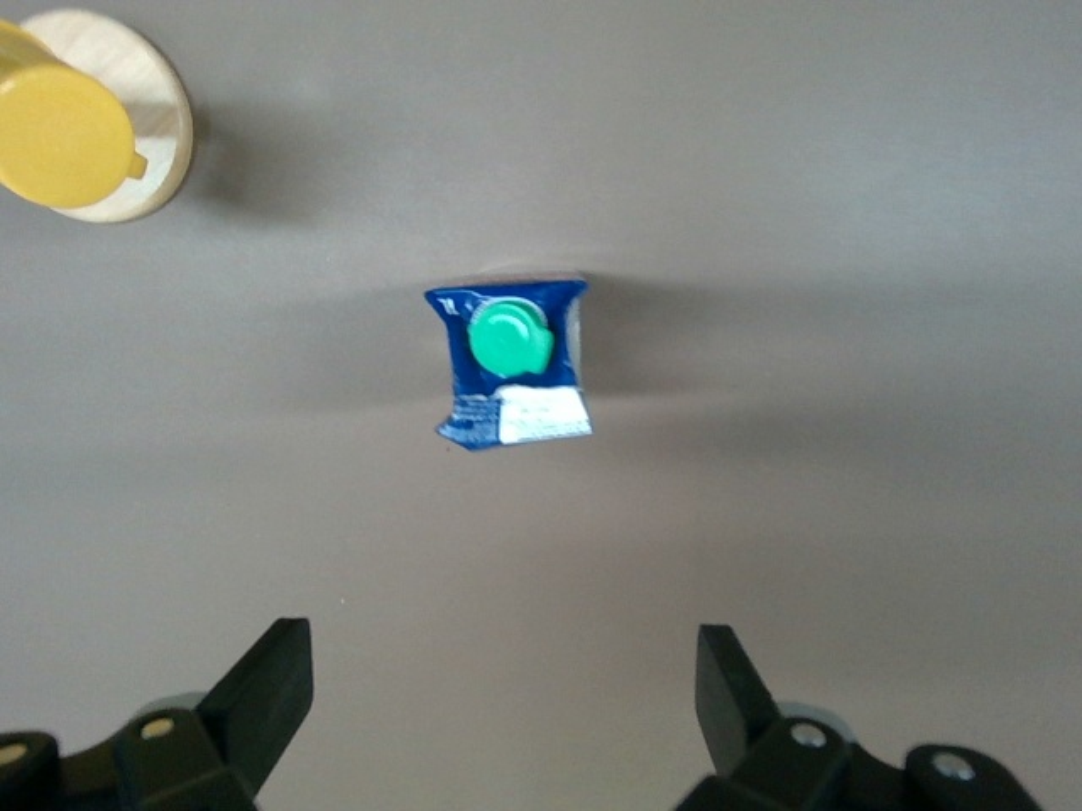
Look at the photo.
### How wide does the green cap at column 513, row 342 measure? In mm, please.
36 millimetres

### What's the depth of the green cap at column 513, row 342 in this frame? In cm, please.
27.3 centimetres

